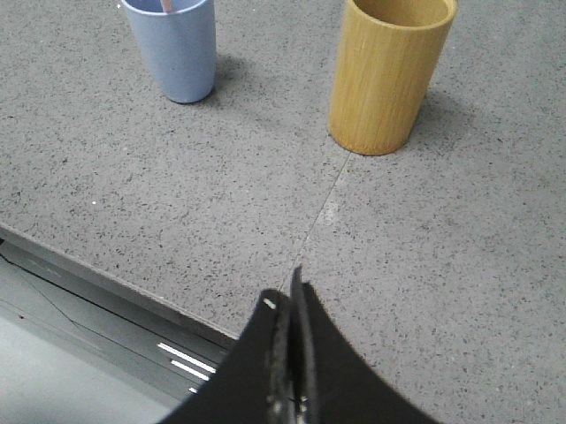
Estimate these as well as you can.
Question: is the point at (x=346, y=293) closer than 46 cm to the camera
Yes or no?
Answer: Yes

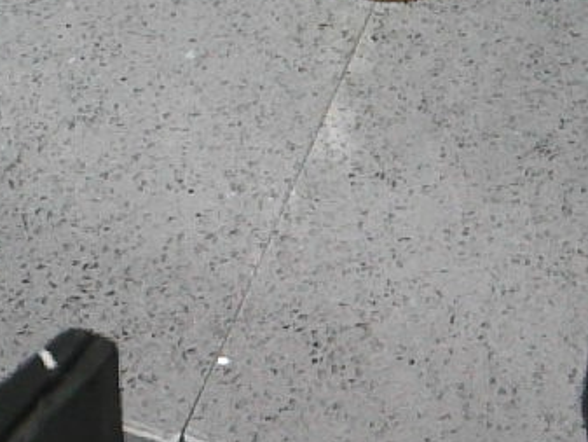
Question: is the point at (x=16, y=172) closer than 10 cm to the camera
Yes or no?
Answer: No

